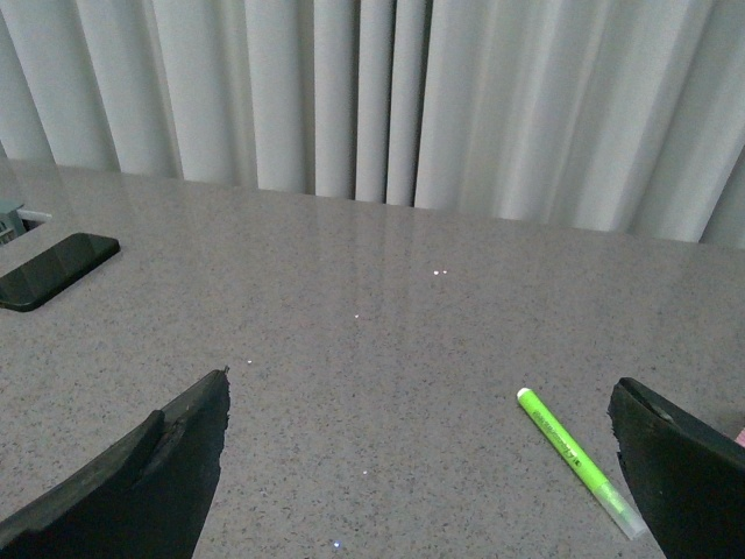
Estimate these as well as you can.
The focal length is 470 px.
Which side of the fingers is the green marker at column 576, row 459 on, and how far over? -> right by 5.7 in
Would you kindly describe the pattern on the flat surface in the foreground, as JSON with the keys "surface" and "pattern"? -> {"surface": "grey tabletop or floor-like surface", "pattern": "fine speckles with a few scattered brighter white spots"}
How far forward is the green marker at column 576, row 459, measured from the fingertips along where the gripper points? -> 6.1 in
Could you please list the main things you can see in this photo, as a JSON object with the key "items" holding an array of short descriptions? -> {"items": ["speckled grey surface", "pale grey hanging with vertical folds", "flat black object with rounded corners", "bright green stick-like object", "two dark gripper fingers", "partly visible grey object at the left edge", "partly visible pink object at the right edge"]}
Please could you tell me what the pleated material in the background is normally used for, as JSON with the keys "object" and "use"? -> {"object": "curtain", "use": "covering a window or screening off an area"}
